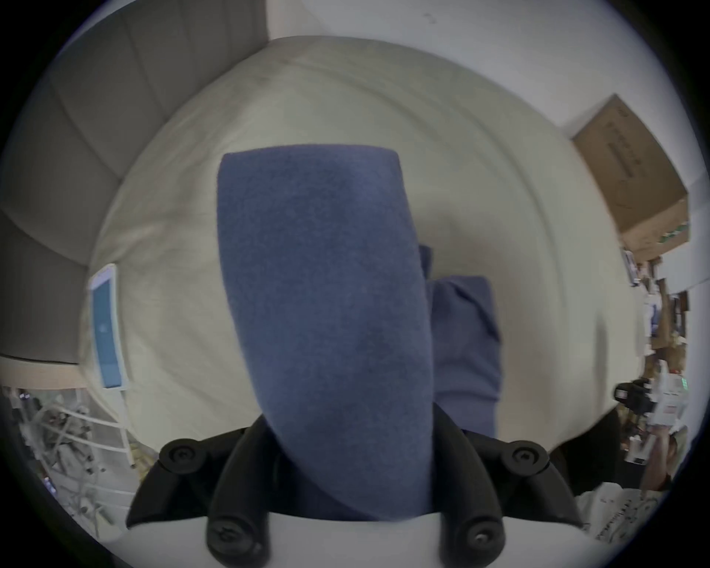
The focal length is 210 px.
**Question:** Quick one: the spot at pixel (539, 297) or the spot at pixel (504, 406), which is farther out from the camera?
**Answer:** The spot at pixel (539, 297).

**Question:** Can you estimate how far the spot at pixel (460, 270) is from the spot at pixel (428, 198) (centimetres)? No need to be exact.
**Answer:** 9 centimetres.

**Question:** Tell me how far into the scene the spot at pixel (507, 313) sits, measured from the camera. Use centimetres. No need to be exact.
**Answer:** 20 centimetres.

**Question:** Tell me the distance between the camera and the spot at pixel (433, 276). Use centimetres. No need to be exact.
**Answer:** 20 centimetres.

